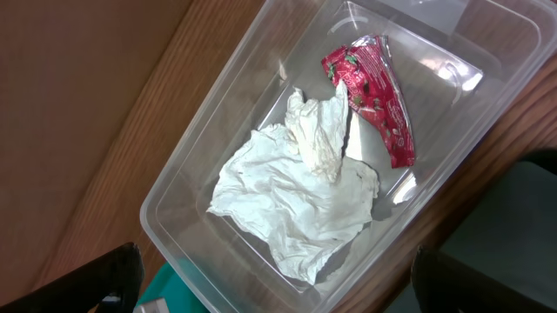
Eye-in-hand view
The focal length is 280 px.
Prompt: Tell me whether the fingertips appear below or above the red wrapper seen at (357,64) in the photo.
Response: below

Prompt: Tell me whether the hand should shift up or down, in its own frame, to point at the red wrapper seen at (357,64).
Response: up

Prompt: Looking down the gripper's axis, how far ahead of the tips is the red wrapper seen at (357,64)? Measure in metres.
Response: approx. 0.226 m

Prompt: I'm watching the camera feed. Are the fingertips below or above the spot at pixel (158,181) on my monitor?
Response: below

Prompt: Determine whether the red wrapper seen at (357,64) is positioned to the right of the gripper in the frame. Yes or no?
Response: yes

